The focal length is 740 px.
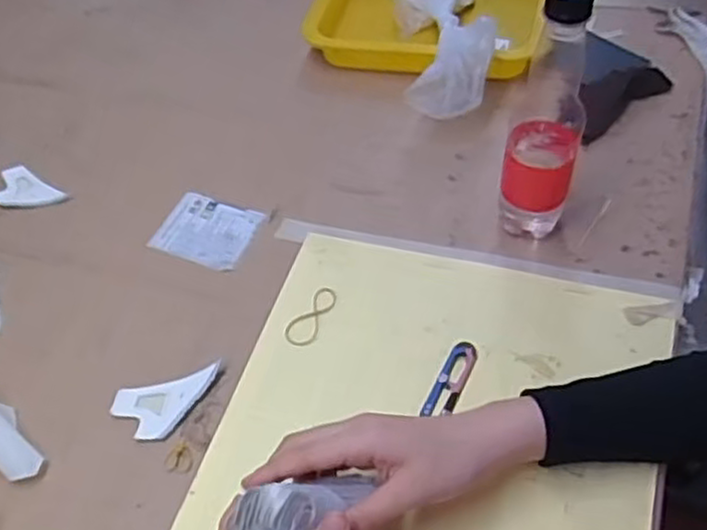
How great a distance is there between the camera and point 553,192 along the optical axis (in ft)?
1.897

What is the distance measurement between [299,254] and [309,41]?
0.263 meters

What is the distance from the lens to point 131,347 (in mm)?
603

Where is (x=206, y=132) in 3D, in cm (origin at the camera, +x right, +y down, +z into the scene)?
(-15.4, -13.7, 77.6)

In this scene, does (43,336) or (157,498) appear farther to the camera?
(43,336)

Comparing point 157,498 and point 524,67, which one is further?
point 524,67

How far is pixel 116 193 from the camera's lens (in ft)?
2.387

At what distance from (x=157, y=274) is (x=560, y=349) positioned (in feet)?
1.142

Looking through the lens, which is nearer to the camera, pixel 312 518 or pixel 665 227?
pixel 312 518

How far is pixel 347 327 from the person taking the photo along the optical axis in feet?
1.950

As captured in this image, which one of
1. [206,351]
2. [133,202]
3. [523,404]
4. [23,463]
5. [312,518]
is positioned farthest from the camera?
[133,202]

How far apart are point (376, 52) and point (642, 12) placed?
0.964ft

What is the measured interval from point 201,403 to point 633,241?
0.381 metres

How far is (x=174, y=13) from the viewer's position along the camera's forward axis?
2.969 ft

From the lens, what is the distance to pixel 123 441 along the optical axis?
21.59 inches

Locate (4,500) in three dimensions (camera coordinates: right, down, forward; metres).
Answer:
(-0.257, 0.174, 0.527)

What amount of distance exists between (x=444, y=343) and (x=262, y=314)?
6.07 inches

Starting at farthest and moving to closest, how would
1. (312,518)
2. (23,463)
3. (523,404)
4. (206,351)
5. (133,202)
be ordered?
(133,202) > (206,351) > (23,463) > (523,404) > (312,518)

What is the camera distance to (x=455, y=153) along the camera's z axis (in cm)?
70.6

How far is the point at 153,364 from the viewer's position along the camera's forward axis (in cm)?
59.0

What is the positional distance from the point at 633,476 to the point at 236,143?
19.12 inches

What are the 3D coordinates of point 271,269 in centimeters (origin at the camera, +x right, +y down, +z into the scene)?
(-7.2, 0.5, 64.3)

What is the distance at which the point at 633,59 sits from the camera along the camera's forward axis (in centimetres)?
75.6
